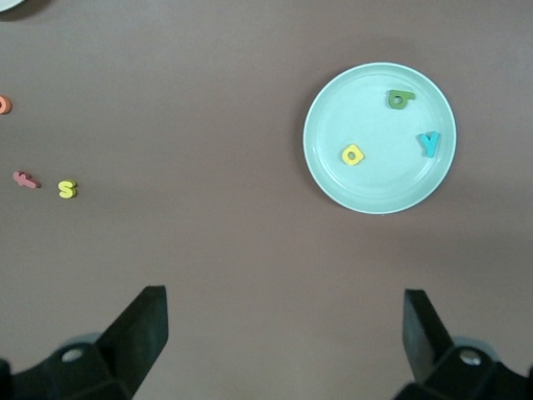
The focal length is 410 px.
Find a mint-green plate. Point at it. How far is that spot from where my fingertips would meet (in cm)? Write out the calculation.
Where the fingertips would meet: pixel (289, 298), depth ≈ 16.4 cm
Mint-green plate: pixel (350, 112), depth ≈ 53.7 cm
Forward = object depth - fingertip depth = 53.7 - 16.4 = 37.3 cm
Right of the fingertips ≈ 5.8 cm
Down from the fingertips ≈ -11.1 cm
Straight-line distance = sqrt(forward^2 + right^2 + down^2) = sqrt(37.3^2 + 5.8^2 + (-11.1)^2) = 39.3 cm
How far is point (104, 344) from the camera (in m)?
0.114
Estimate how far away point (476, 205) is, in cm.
56.2
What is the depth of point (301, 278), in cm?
58.5
